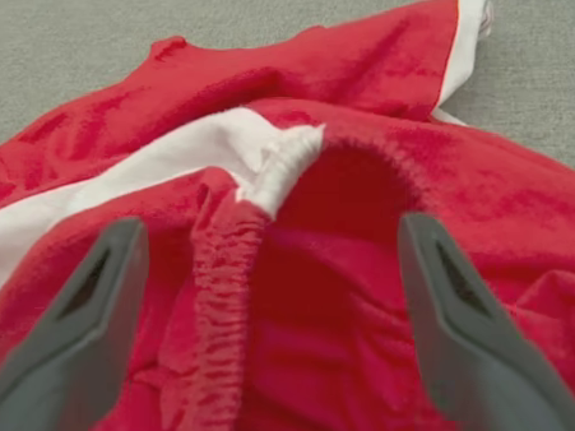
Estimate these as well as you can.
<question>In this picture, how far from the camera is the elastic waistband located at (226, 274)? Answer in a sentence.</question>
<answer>Seen from the camera, the elastic waistband located at (226, 274) lies at a depth of 120 millimeters.</answer>
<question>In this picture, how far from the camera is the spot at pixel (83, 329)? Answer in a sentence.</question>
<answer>Seen from the camera, the spot at pixel (83, 329) lies at a depth of 83 millimeters.</answer>
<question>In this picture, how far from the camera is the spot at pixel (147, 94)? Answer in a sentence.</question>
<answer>Seen from the camera, the spot at pixel (147, 94) lies at a depth of 221 millimeters.</answer>
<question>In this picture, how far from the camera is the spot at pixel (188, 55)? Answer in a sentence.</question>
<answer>Seen from the camera, the spot at pixel (188, 55) lies at a depth of 243 millimeters.</answer>
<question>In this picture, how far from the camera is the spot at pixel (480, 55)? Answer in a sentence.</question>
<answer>Seen from the camera, the spot at pixel (480, 55) lies at a depth of 264 millimeters.</answer>
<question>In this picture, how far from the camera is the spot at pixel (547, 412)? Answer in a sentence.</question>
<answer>Seen from the camera, the spot at pixel (547, 412) lies at a depth of 73 millimeters.</answer>
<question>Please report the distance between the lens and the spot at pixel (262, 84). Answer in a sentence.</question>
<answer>The estimated depth of the spot at pixel (262, 84) from the camera is 211 millimeters.</answer>
